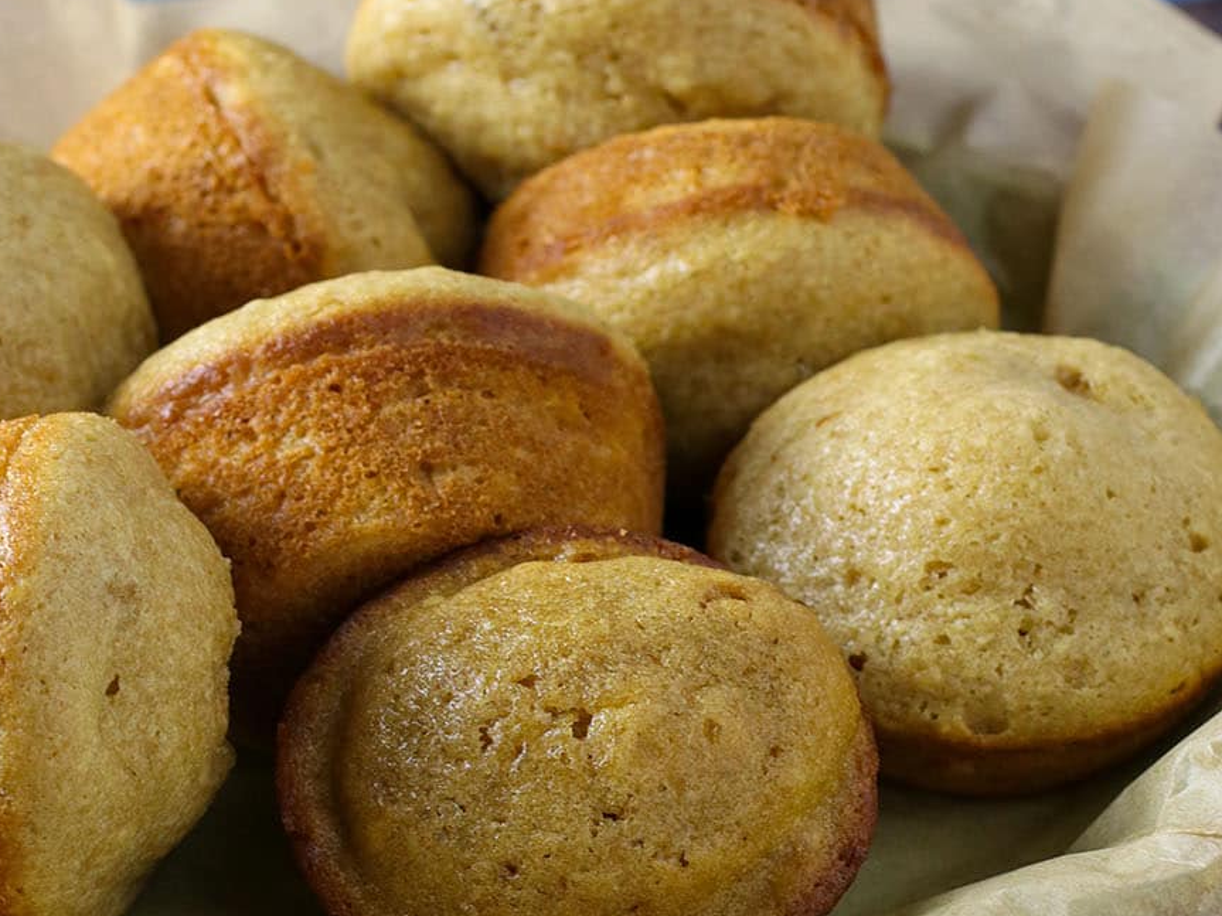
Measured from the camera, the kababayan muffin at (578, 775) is 43 centimeters away.
